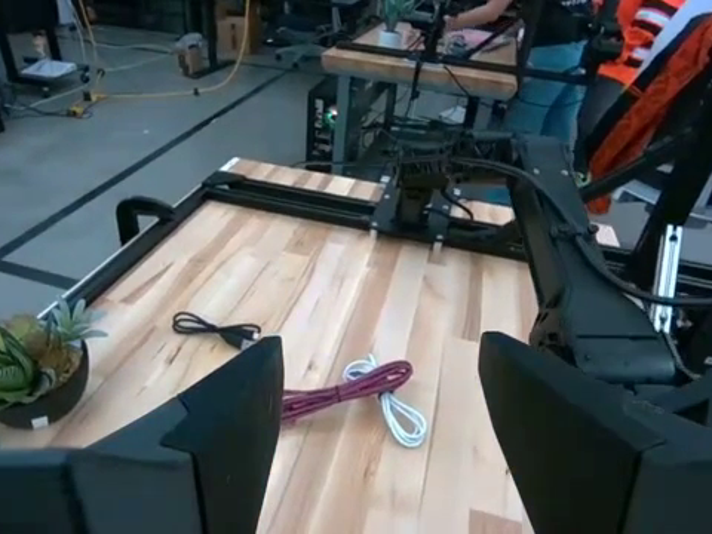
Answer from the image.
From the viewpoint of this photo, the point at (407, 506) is 0.428 meters away.
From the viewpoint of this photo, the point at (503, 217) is 0.877 meters away.
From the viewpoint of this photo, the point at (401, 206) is 0.790 meters away.
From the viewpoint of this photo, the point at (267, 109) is 3.714 meters away.
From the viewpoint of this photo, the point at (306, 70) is 4.737 meters away.
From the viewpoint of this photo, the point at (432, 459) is 0.469 meters away.
